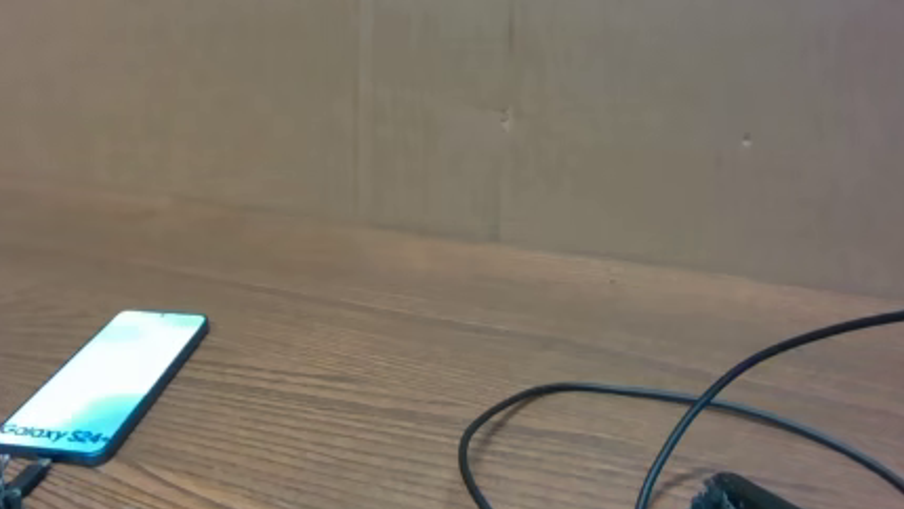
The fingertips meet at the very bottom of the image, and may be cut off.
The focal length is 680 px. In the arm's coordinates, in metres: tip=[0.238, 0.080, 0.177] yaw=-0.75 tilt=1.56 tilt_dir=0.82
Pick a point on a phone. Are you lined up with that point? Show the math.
Phone: at (72, 425)
Spot straight below the gripper: below the image
Offset right in the image ≈ -0.180 m
Offset up in the image ≈ 0.246 m
Image right, in the arm's axes = (cos(yaw), sin(yaw)) = (cos(-0.75), sin(-0.75)) = (0.732, -0.682)
Image up, in the arm's axes = (-sin(yaw), cos(yaw)) = (0.682, 0.732)
Move = offset right * image right + offset up * image up = -0.180 * (0.732, -0.682) + 0.246 * (0.682, 0.732) = (0.036, 0.303) m
Goal = tip + move = (0.238, 0.080) + (0.036, 0.303) = (0.274, 0.383) m
Distance to move = sqrt(0.036^2 + 0.303^2) = 0.305 m
Lined up (within 0.02 m)? 0.305 >= 0.02, so no
